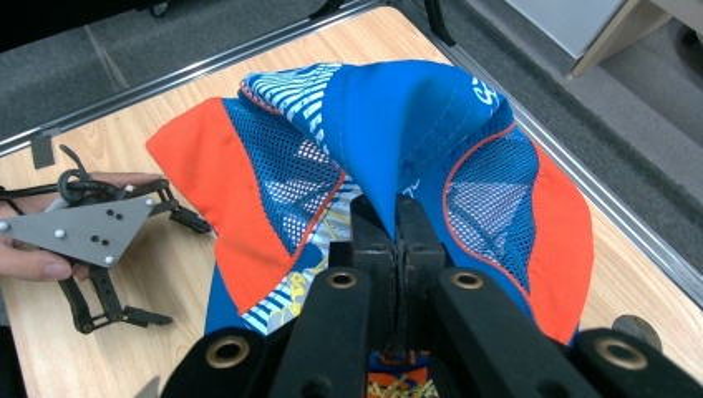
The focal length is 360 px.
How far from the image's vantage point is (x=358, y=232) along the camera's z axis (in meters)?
0.090

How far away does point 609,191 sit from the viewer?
1.115 metres

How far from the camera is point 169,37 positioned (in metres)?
1.375

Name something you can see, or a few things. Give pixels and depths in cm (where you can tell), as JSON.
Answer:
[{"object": "blue-orange cap", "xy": [390, 125]}, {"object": "grey three-cornered plate", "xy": [82, 229], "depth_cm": 25.2}]

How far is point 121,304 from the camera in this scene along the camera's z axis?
1.170 ft

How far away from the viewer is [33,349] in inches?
13.21

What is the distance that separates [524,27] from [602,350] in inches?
65.38

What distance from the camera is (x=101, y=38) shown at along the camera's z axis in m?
1.351

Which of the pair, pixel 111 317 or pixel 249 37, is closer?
pixel 111 317

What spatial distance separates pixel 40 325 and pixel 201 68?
3.789ft

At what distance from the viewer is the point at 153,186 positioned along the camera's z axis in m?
0.347

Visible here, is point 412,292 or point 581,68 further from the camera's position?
point 581,68

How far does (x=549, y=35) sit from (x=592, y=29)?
0.524ft

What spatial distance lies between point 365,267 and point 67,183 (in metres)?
0.292

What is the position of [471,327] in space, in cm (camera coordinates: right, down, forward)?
(1.9, 2.0, 5.7)

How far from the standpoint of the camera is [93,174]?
0.318 metres

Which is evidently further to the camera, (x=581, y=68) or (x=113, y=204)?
(x=581, y=68)

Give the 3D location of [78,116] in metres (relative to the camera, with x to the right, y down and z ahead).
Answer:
(-0.908, -0.273, 1.193)
